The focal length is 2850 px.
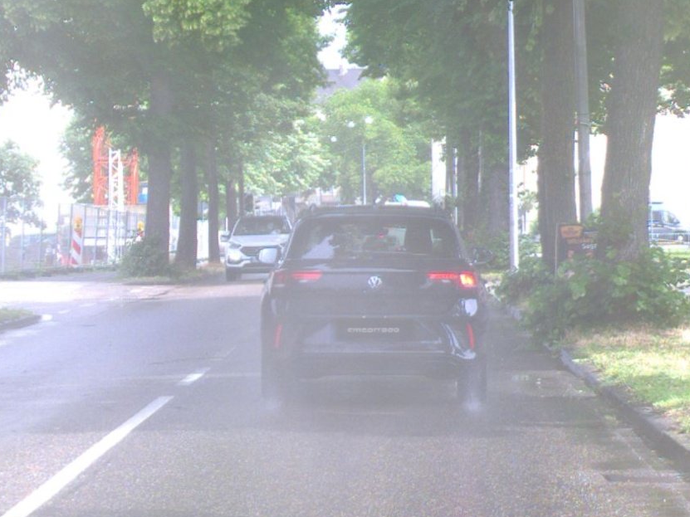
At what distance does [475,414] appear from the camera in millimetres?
20956

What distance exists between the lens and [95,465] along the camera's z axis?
53.1 feet

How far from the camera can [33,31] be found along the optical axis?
227 ft

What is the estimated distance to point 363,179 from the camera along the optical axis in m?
21.2

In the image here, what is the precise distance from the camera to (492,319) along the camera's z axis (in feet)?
68.8

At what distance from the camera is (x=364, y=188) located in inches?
835

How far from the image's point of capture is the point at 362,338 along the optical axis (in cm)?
2092

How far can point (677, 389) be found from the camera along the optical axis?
2057 cm

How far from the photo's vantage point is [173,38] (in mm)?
69643
